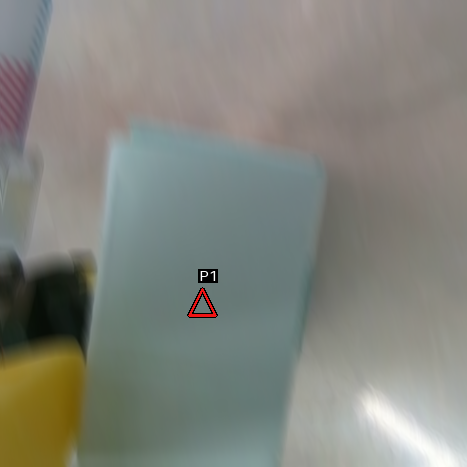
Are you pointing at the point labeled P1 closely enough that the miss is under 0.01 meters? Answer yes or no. No
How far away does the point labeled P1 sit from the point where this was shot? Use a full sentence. Looking through the camera, the point labeled P1 is about 0.088 meters away.
